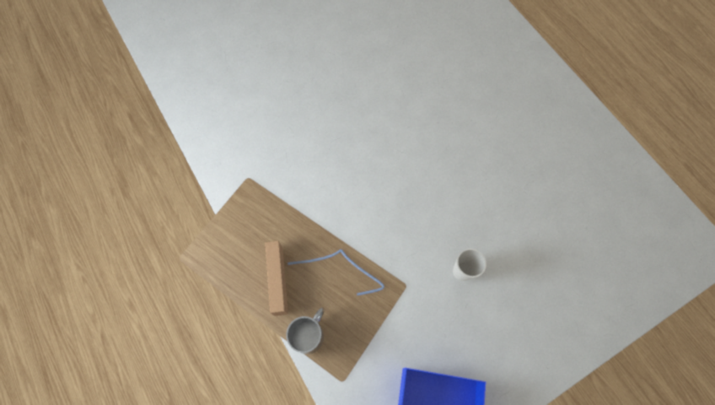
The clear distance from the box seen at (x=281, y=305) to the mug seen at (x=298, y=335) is 1.3 in.
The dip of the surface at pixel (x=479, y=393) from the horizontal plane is 89 deg.
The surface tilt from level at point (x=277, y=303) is 0 deg.
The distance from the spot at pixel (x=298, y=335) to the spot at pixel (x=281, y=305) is 3.7 in.
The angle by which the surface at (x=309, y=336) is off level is 0 deg.
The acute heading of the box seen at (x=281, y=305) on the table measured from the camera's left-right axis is 82 deg.
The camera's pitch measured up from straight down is 20 deg.
